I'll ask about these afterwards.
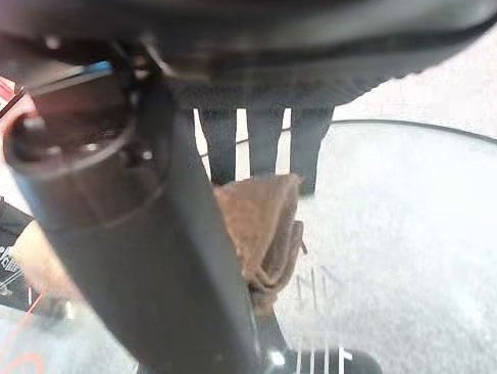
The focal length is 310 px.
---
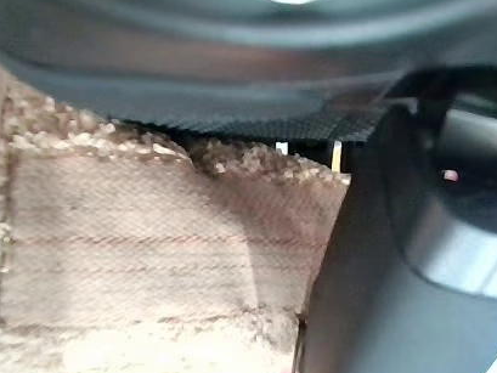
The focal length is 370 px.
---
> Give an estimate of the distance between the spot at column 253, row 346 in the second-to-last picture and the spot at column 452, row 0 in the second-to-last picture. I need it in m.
Approximately 0.104 m.
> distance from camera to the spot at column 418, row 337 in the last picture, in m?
Approximately 0.062 m.
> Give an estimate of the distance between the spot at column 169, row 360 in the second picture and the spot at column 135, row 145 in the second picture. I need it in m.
Approximately 0.048 m.
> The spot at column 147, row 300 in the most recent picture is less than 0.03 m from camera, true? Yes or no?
No.
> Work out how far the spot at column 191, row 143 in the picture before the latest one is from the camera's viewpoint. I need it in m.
Approximately 0.068 m.
